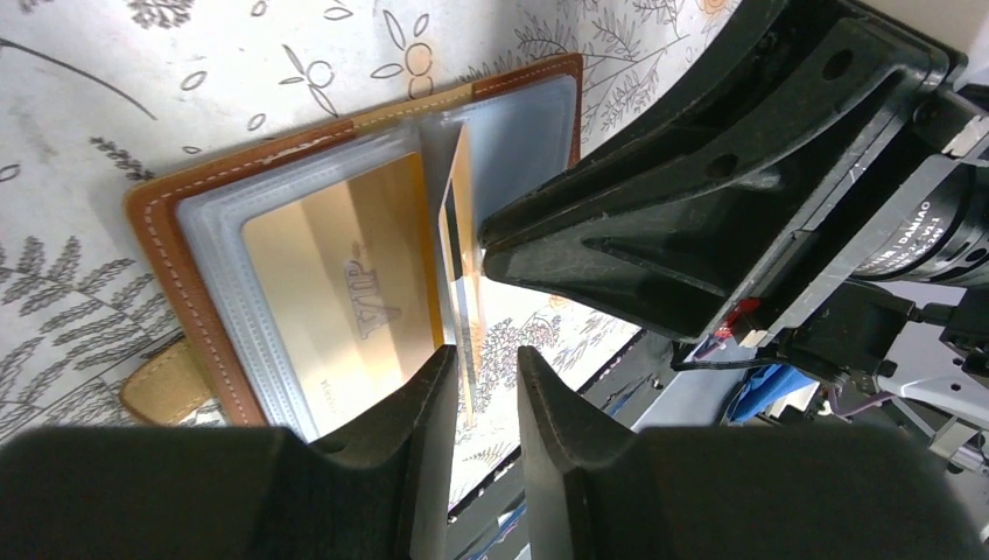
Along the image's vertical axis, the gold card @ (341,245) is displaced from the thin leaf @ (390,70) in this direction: down.
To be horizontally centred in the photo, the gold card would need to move right.
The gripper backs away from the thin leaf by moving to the right.
